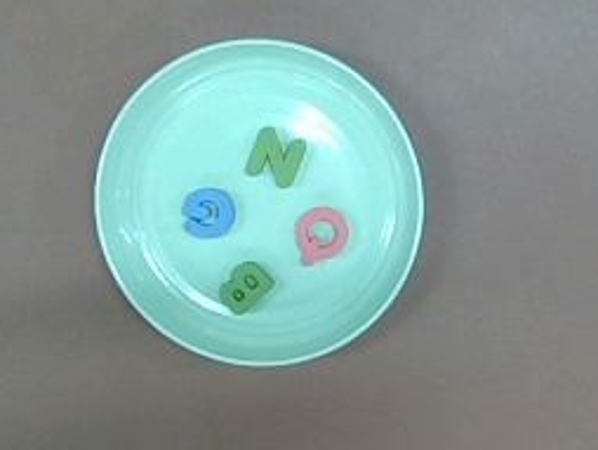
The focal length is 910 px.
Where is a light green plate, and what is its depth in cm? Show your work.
Location: (257, 187)
Opposite edges: (95, 202), (422, 202)
Apparent size = 422 − 95 = 327 px
Actual size ≈ 19.7 cm
Depth = focal length × actual size / apparent size = 910 × 19.7 / 327 = 54.8 cm
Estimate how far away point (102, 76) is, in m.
0.561
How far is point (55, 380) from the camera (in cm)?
58.9
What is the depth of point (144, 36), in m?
0.558
